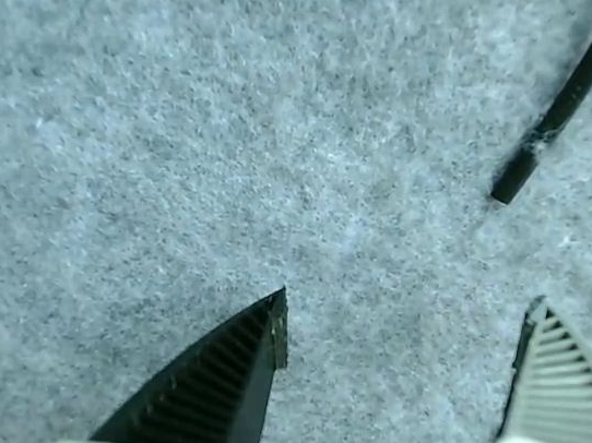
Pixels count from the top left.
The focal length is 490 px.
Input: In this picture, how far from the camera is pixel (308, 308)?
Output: I'd say 13.9cm.
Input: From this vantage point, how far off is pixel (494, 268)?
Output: That's 13.3cm.
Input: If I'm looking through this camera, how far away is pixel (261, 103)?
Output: I'd estimate 12.0cm.
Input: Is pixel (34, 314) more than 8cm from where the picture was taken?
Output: yep
